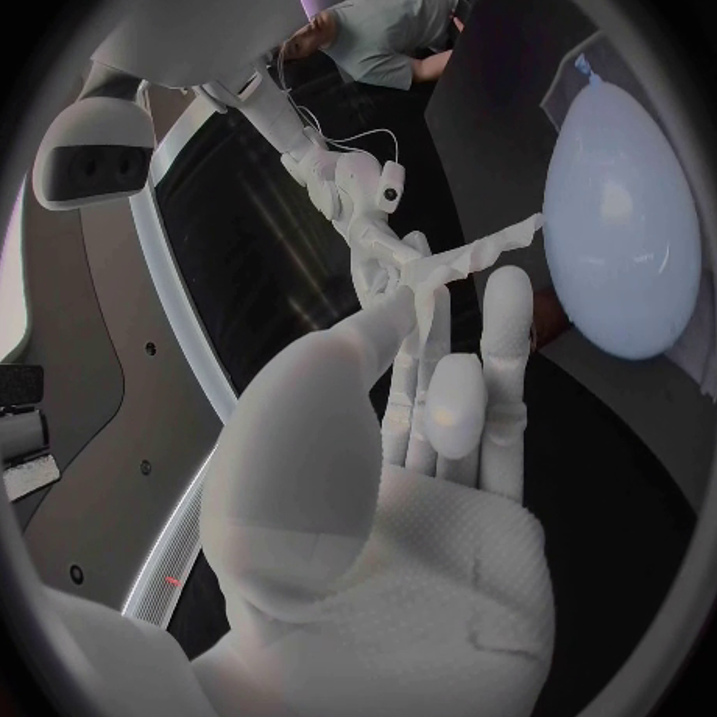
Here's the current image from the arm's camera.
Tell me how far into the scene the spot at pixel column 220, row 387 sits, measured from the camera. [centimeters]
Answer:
125.7 cm
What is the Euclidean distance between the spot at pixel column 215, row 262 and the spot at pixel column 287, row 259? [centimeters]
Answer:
48.4 cm
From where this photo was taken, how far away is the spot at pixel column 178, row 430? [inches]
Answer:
36.0 in
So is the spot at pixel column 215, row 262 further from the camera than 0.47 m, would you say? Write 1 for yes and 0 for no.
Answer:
1
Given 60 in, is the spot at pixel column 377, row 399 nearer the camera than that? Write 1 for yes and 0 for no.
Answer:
1
